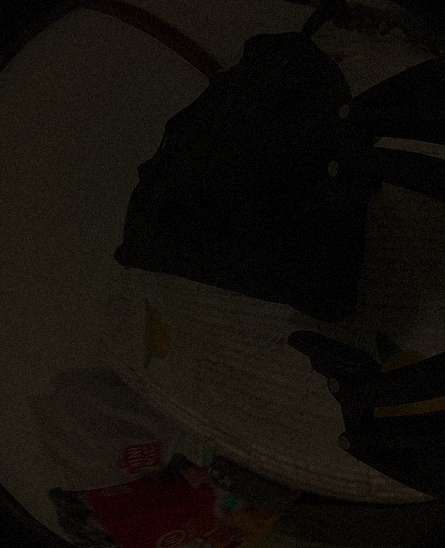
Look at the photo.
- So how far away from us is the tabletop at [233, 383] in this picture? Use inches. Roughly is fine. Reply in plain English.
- About 6 inches.
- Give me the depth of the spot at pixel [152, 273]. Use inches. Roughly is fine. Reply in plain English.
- The camera is 10 inches from the spot at pixel [152, 273].
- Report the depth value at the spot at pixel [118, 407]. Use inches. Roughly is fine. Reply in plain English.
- Somewhere near 11 inches.
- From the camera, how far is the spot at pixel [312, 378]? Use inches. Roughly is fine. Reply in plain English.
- The camera is 5 inches from the spot at pixel [312, 378].
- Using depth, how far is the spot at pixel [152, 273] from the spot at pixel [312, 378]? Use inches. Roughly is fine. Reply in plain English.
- Straight line: 8 inches.
